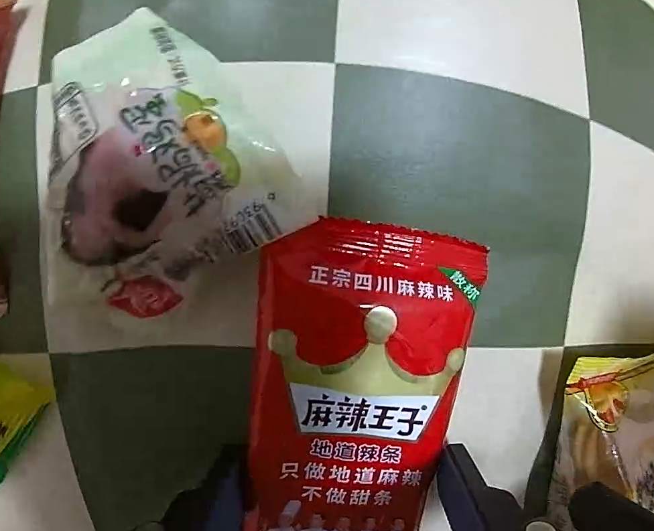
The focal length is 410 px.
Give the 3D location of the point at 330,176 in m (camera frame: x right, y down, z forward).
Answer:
(0.001, -0.022, 0.101)

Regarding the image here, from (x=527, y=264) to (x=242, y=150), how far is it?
0.086 meters

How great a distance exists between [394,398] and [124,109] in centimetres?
10.1

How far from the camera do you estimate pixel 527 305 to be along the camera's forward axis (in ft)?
0.378

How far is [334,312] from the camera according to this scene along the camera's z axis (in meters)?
0.096

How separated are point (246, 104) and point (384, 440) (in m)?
0.092

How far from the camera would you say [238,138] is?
3.80 inches

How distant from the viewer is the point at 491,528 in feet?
0.223

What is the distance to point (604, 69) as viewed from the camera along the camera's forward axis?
4.57 inches

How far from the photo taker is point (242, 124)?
96 mm

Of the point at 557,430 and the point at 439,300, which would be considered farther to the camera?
the point at 557,430

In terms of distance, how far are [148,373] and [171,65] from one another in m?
0.083

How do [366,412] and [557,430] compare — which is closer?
[366,412]

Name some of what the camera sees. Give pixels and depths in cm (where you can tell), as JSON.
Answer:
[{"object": "checkered cloth", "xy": [406, 171], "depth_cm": 10.4}, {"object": "red spicy-strip packet", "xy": [362, 425], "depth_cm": 9.7}, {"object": "pale plum pack", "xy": [151, 157]}]

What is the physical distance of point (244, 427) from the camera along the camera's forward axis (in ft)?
0.358

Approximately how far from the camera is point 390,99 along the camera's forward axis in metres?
0.101

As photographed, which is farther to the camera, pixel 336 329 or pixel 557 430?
pixel 557 430

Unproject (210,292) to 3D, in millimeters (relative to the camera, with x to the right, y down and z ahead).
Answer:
(-30, 6, 104)
